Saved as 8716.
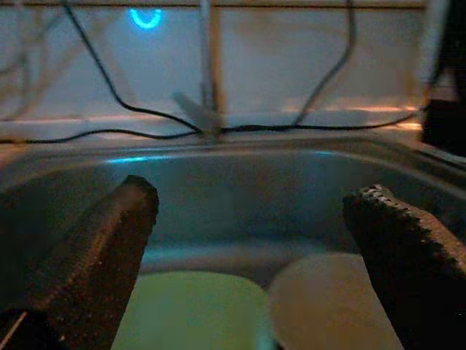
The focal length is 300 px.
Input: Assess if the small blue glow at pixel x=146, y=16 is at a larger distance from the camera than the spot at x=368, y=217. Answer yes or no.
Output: yes
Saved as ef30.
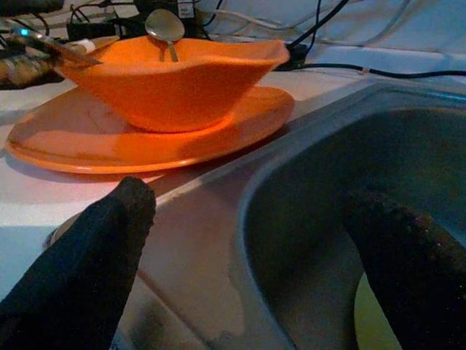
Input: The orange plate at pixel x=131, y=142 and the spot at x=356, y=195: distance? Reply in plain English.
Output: The distance separating the orange plate at pixel x=131, y=142 and the spot at x=356, y=195 is roughly 175 millimeters.
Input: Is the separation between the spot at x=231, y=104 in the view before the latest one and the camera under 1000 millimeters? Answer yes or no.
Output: yes
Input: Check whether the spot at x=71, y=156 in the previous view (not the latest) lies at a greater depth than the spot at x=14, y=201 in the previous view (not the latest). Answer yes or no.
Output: yes
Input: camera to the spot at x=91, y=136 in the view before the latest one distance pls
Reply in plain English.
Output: Seen from the camera, the spot at x=91, y=136 in the view before the latest one lies at a depth of 460 millimeters.
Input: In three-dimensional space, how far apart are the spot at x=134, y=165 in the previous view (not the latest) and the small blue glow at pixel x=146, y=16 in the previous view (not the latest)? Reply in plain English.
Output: Between the spot at x=134, y=165 in the previous view (not the latest) and the small blue glow at pixel x=146, y=16 in the previous view (not the latest), the distance is 209 millimeters.
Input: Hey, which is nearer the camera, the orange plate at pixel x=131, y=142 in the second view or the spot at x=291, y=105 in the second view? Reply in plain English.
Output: Between the orange plate at pixel x=131, y=142 in the second view and the spot at x=291, y=105 in the second view, the one closer to the camera is the orange plate at pixel x=131, y=142 in the second view.
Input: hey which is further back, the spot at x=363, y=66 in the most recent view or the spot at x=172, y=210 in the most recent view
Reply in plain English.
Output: Between the spot at x=363, y=66 in the most recent view and the spot at x=172, y=210 in the most recent view, the object deeper in the scene is the spot at x=363, y=66 in the most recent view.
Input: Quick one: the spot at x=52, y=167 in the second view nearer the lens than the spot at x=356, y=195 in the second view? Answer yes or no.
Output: no
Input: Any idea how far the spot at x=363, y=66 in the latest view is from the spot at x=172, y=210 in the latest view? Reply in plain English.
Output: The straight-line distance between the spot at x=363, y=66 in the latest view and the spot at x=172, y=210 in the latest view is 400 millimeters.
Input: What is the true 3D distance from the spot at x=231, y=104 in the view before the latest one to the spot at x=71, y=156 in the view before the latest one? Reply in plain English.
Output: Between the spot at x=231, y=104 in the view before the latest one and the spot at x=71, y=156 in the view before the latest one, the distance is 253 millimeters.
